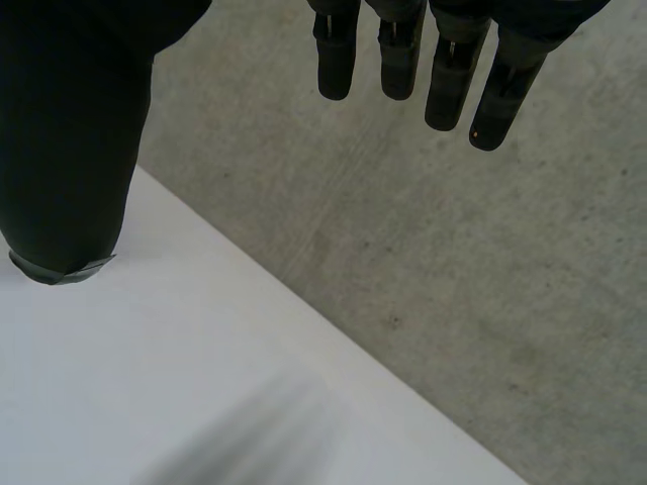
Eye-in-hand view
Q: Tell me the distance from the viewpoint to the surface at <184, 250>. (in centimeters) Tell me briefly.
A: It's roughly 63.8 centimeters from the lens.
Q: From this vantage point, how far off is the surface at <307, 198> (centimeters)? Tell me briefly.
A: It's about 72.1 centimeters away.
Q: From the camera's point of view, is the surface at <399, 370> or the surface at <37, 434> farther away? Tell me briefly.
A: The surface at <399, 370> is further.
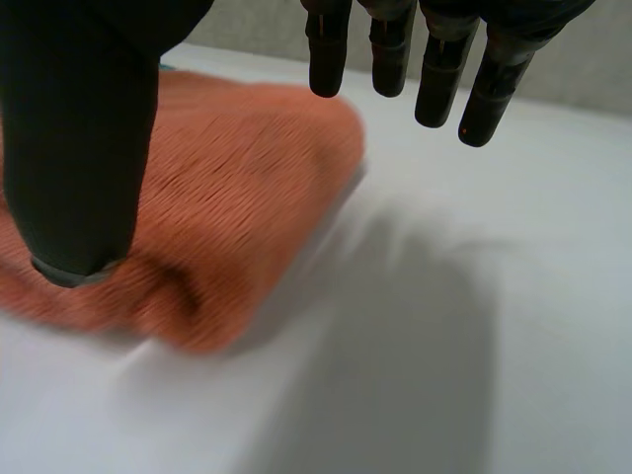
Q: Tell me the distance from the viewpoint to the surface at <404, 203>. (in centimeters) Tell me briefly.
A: It's roughly 25.3 centimeters from the lens.
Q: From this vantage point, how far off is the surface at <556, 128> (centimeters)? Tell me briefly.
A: It's about 45.8 centimeters away.
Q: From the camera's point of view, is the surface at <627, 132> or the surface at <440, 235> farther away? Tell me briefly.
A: The surface at <627, 132> is further.
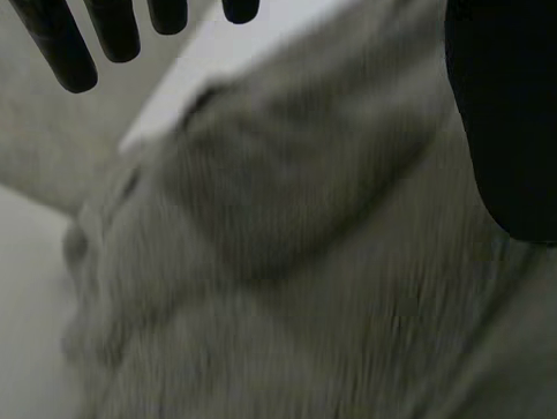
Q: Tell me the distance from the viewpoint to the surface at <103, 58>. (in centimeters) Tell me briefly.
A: It's roughly 50.3 centimeters from the lens.
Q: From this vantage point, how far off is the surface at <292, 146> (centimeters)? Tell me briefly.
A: It's about 20.8 centimeters away.
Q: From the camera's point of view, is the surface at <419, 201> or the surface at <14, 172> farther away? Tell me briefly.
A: The surface at <14, 172> is further.
